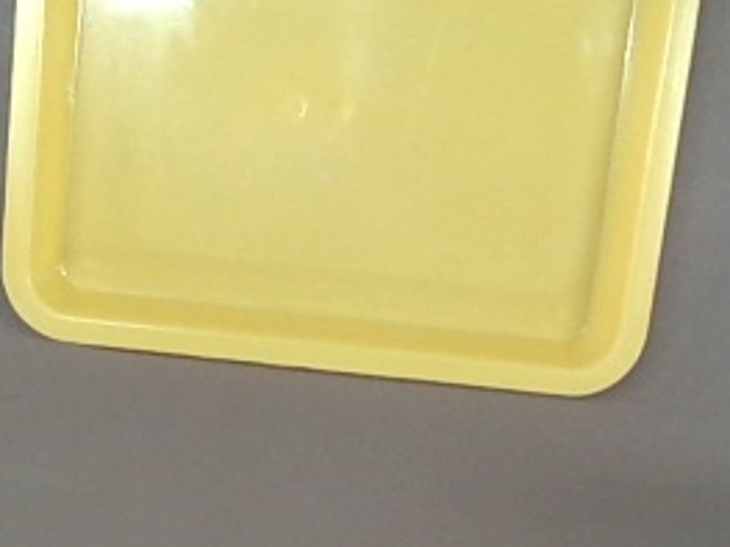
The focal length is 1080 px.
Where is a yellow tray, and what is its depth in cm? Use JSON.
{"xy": [351, 81], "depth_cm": 55.9}
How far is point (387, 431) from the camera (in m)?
0.590
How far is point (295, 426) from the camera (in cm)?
58.9
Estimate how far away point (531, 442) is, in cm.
59.2
